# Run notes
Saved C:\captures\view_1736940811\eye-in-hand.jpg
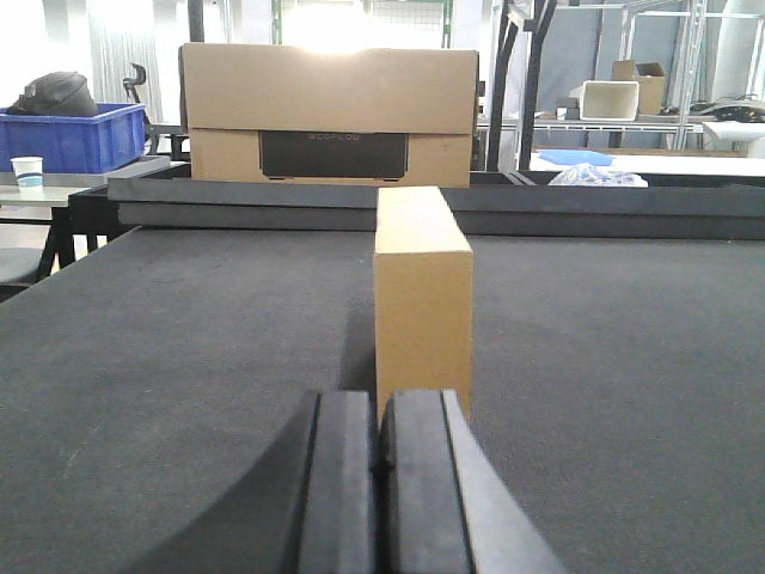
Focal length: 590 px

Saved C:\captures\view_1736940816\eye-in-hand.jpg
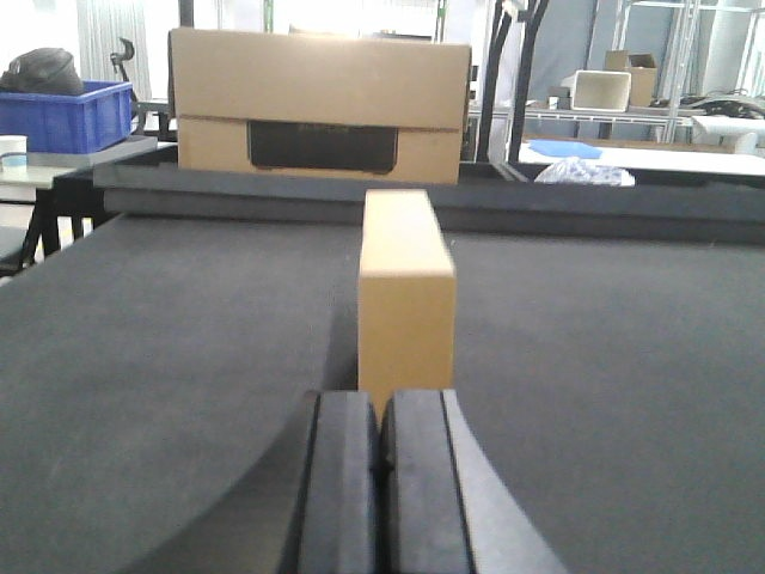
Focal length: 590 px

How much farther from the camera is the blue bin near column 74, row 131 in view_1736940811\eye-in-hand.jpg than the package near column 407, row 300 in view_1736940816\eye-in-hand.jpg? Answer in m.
1.25 m.
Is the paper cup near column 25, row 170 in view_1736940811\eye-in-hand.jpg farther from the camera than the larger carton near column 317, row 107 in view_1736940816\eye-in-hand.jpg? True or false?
True.
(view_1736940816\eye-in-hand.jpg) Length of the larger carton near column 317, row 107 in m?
~0.49 m.
